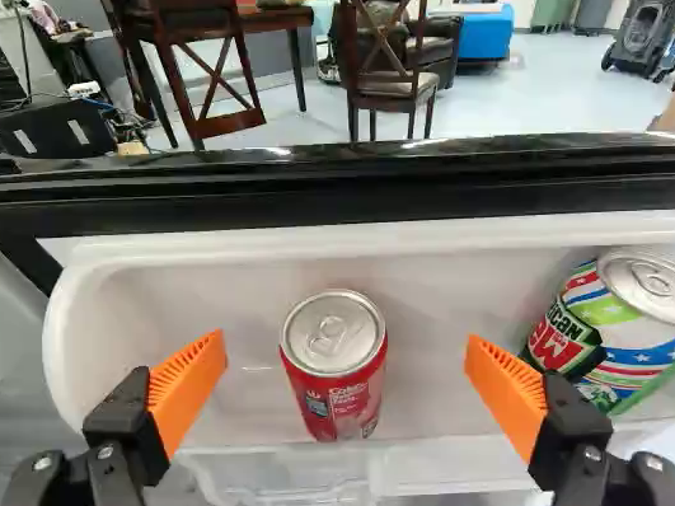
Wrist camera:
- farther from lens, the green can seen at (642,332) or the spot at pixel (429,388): the spot at pixel (429,388)
